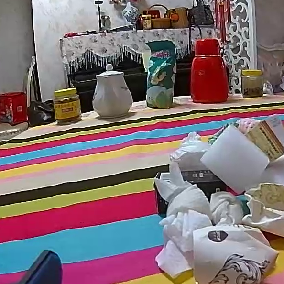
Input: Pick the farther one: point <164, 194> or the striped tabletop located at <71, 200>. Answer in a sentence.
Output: Between point <164, 194> and the striped tabletop located at <71, 200>, the more distant from the lens is the striped tabletop located at <71, 200>.
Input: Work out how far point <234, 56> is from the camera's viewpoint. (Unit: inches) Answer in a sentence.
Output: The camera is separated from point <234, 56> by 107.4 in.
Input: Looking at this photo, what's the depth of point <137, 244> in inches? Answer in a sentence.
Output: The camera sees point <137, 244> at a depth of 11.7 in.
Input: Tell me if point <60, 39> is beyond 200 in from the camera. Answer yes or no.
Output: no
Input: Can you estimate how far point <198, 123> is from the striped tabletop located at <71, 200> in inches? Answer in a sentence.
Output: The estimated distance from point <198, 123> to the striped tabletop located at <71, 200> is 17.8 in.
